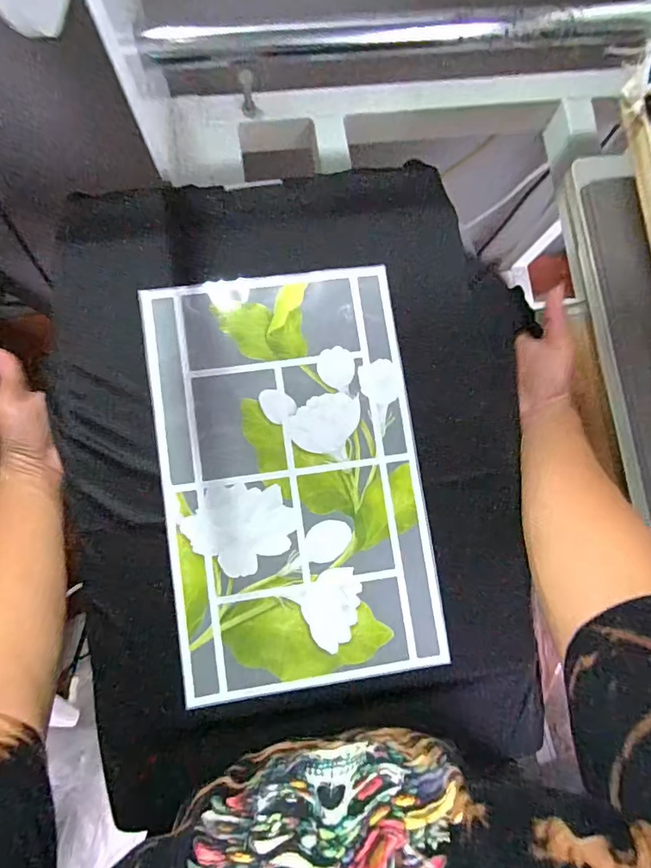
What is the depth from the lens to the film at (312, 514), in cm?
45.5
